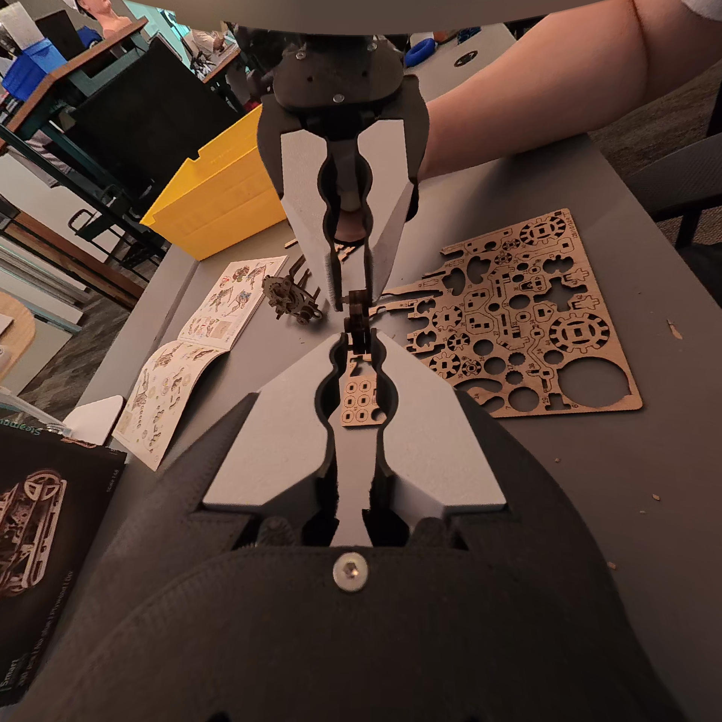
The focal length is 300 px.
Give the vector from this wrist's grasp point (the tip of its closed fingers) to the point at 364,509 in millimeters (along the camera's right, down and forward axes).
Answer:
(3, 110, 43)

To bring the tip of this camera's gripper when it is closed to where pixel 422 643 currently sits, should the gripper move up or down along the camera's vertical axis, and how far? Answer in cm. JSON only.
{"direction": "down", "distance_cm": 5.4}

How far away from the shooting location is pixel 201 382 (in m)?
0.36

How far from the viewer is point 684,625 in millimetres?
116

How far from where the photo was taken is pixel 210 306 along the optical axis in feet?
1.48

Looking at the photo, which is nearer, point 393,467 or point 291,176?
point 393,467

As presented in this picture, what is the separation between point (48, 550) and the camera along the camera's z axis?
0.28 meters

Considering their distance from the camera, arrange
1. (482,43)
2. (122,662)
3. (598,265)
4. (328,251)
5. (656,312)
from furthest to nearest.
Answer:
(482,43)
(598,265)
(656,312)
(328,251)
(122,662)

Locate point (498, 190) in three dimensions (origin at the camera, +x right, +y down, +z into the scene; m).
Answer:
(0.131, -0.162, 0.288)

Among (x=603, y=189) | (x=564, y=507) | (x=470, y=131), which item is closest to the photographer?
(x=564, y=507)

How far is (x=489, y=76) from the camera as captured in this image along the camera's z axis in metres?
0.25

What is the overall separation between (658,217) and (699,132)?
123.5cm

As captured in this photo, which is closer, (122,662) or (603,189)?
(122,662)

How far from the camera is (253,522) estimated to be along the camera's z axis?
62mm

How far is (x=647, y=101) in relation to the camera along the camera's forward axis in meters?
0.26

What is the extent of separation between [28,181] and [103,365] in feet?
16.93

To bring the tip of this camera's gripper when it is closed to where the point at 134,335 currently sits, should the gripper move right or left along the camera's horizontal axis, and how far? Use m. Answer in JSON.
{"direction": "left", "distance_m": 0.406}

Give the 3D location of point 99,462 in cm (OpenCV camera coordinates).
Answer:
(-28.1, 10.9, 32.5)

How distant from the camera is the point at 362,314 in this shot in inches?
5.56

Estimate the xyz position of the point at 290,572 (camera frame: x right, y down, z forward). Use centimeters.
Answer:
(-1.2, 3.5, 5.0)

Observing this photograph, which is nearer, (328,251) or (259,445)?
(259,445)

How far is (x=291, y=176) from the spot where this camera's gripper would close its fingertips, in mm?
88

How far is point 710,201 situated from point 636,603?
0.40m

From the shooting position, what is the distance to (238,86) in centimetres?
376.5

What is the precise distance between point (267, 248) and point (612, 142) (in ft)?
4.89

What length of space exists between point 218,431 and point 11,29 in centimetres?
265.3

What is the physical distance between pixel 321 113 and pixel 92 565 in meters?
0.42
